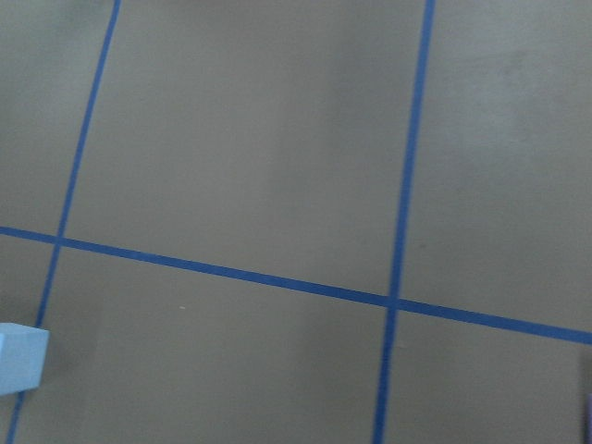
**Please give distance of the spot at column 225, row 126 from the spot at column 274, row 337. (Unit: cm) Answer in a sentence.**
The direct distance between the spot at column 225, row 126 and the spot at column 274, row 337 works out to 23.6 cm.

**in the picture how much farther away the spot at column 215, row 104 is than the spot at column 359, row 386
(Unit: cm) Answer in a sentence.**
In this image, the spot at column 215, row 104 is behind the spot at column 359, row 386 by roughly 10.0 cm.

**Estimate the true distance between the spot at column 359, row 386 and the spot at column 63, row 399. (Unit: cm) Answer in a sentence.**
The spot at column 359, row 386 and the spot at column 63, row 399 are 32.4 cm apart.

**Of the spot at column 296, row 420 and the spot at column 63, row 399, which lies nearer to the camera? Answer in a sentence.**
Between the spot at column 63, row 399 and the spot at column 296, row 420, the nearer to the camera turns out to be the spot at column 296, row 420.

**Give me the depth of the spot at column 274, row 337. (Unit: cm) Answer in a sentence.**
Seen from the camera, the spot at column 274, row 337 lies at a depth of 41.7 cm.

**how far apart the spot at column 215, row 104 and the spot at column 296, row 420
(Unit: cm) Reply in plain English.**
Straight-line distance, the spot at column 215, row 104 to the spot at column 296, row 420: 34.4 cm.

